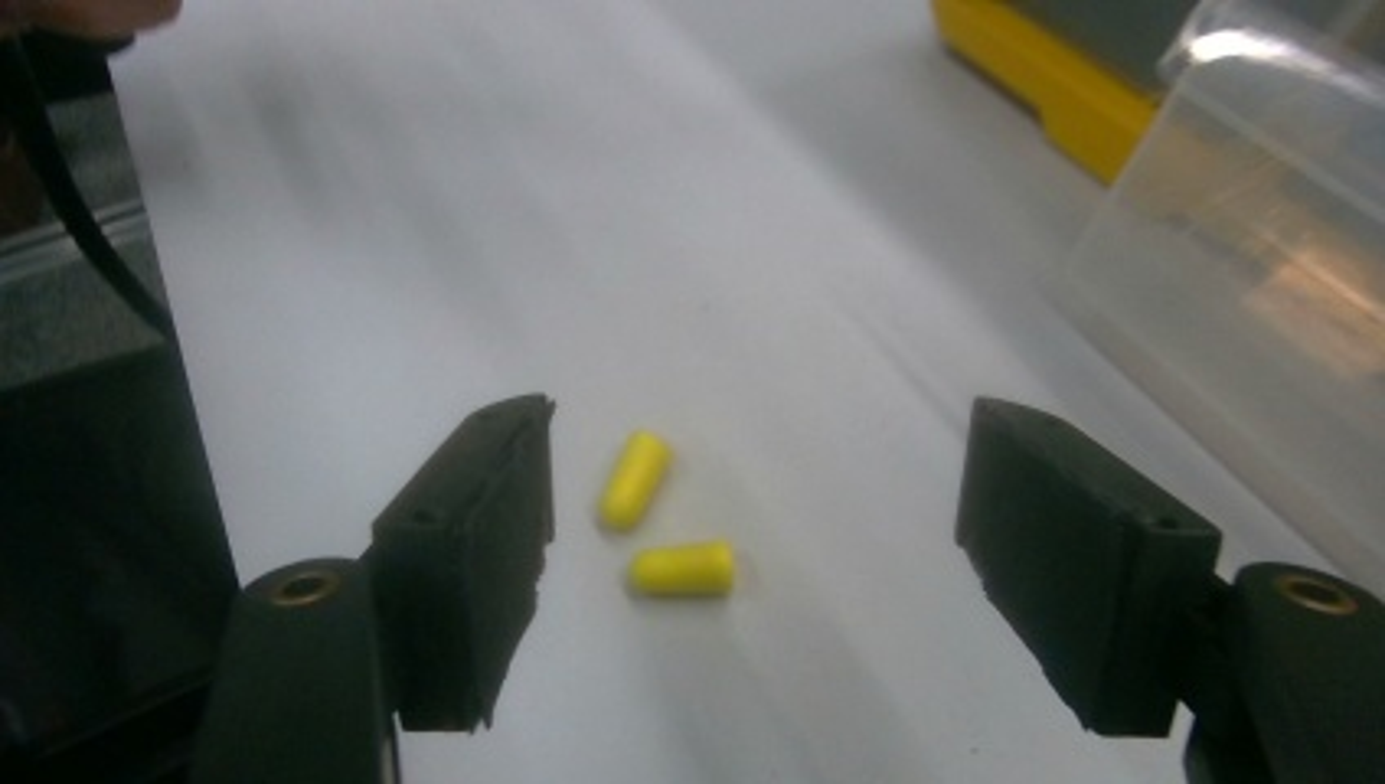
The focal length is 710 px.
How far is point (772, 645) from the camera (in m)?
0.166
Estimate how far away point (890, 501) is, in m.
0.188
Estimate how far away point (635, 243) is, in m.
0.235
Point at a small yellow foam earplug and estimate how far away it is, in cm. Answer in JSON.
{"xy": [690, 570], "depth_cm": 16.6}
